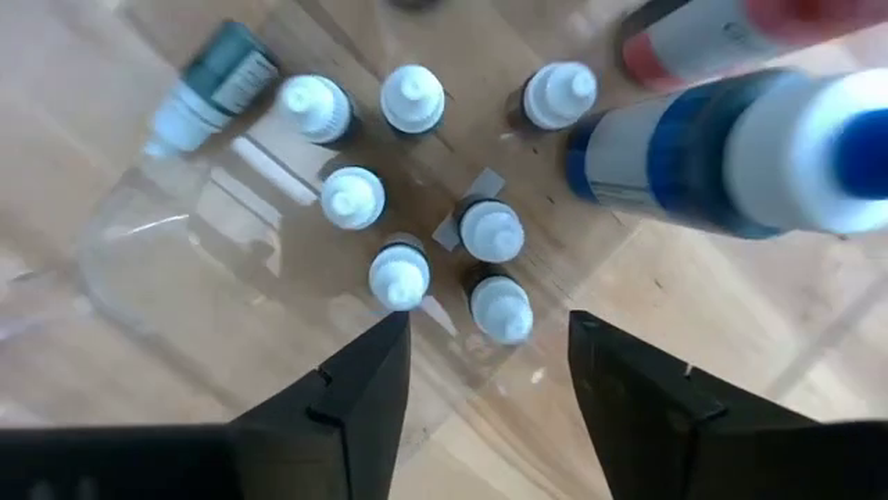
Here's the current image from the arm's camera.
**Reading the image line by line, starting at the top like a page of text, which of the small bottle at [398, 268] or the white cap at [411, 97] comes earlier?**
The white cap.

**Suppose the picture is drawn on a screen starting at its bottom row. Which shows up first, the small bottle at [398, 268] or the white cap at [411, 97]?**
The small bottle.

